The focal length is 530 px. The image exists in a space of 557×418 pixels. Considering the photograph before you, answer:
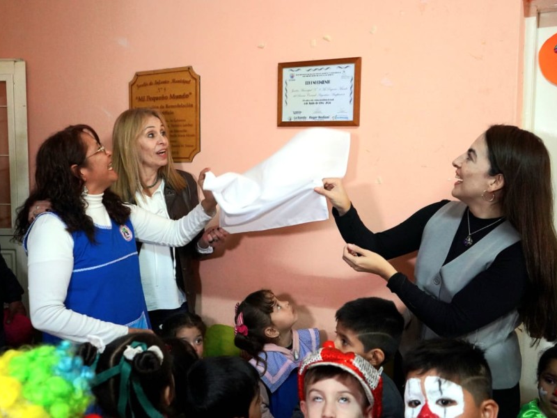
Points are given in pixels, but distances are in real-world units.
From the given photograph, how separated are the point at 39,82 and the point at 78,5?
53 cm

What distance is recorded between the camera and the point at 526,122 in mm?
2124

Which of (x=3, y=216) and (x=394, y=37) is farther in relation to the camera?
(x=3, y=216)

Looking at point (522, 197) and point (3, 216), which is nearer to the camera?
point (522, 197)

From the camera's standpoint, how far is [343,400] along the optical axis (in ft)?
4.86

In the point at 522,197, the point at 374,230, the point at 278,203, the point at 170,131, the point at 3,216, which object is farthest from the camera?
the point at 3,216

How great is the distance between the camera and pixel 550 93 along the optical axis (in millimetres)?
2096

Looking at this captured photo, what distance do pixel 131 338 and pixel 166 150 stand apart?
1.17 meters

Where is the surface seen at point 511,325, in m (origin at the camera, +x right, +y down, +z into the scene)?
(0.75, 0.37, 1.68)

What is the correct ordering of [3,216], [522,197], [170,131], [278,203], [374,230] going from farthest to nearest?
[3,216] → [170,131] → [374,230] → [278,203] → [522,197]

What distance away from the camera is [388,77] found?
7.44 feet

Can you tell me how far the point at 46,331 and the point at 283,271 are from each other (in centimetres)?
117

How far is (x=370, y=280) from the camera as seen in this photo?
2400mm

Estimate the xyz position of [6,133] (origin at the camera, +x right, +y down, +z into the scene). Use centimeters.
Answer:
(-174, -48, 337)

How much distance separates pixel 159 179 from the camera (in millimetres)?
2457

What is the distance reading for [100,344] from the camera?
1.48 metres

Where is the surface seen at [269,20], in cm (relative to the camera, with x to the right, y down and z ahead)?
(-5, -91, 252)

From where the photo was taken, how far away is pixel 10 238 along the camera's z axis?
3.34 meters

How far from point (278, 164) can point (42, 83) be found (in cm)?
199

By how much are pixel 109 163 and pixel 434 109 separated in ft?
4.35

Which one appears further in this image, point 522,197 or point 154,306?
point 154,306

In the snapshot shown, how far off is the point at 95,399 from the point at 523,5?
201cm

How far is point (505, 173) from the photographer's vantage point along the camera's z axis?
5.23ft
